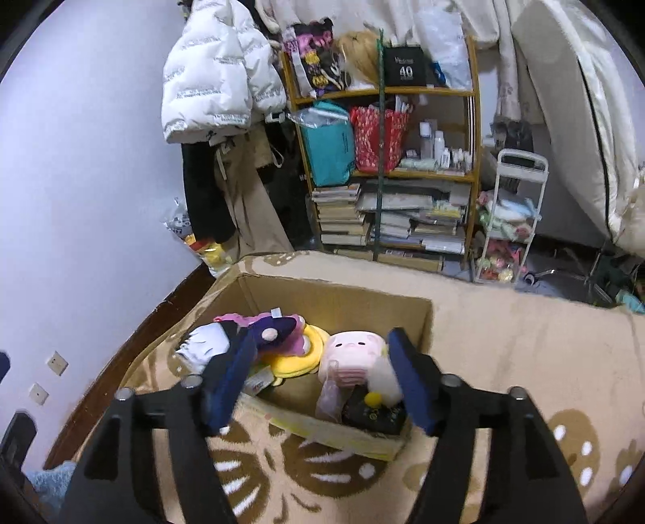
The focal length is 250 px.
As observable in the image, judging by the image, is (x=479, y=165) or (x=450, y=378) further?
(x=479, y=165)

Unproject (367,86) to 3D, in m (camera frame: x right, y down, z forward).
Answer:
(0.169, -0.672, 0.731)

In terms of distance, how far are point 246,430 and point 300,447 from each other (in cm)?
7.0

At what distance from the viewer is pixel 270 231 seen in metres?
1.104

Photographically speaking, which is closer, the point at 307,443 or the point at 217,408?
the point at 217,408

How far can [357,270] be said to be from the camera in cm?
47.1

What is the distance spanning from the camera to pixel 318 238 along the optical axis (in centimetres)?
116.0

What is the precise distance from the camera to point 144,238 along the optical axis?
924 mm

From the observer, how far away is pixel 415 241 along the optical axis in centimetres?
101.1

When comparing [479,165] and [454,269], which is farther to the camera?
[454,269]

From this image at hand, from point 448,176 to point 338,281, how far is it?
0.662m

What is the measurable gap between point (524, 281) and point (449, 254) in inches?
15.50

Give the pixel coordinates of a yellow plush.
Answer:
(298,355)

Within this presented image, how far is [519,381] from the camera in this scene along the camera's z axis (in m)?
0.224

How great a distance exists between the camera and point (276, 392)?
0.937 ft

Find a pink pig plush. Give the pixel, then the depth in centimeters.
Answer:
(355, 355), 25.4 centimeters

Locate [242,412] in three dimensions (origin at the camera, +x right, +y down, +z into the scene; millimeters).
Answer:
(-101, 185, 268)

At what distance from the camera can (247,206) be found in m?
1.029

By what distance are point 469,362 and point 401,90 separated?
0.827 metres
